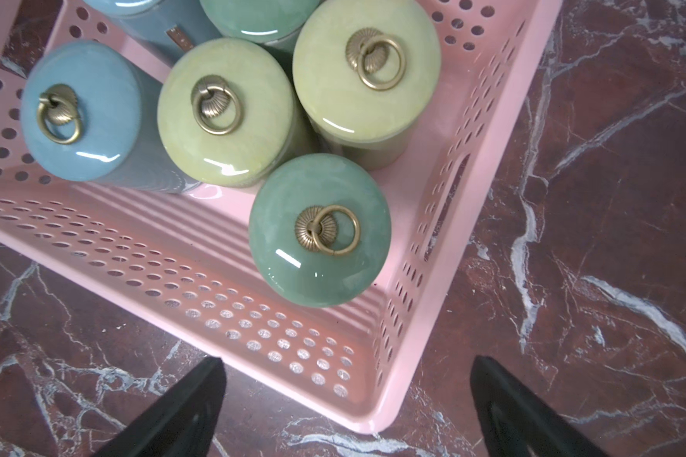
Because of the pink basket @ x=157, y=251, which side of the frame is the safe lane, left or right?
right
Is a leftward sweep from the image centre the one that risks meeting the pink basket @ x=157, y=251?
yes
